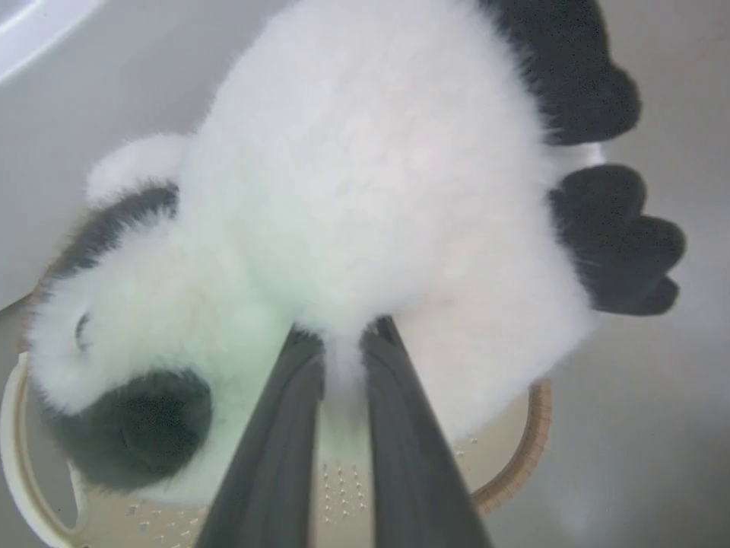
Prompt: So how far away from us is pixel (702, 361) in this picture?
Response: 0.389 m

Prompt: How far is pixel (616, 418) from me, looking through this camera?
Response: 0.375 m

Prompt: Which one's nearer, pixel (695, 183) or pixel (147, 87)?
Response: pixel (147, 87)

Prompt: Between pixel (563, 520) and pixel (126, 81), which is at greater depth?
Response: pixel (563, 520)

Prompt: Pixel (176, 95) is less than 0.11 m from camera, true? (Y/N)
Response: N

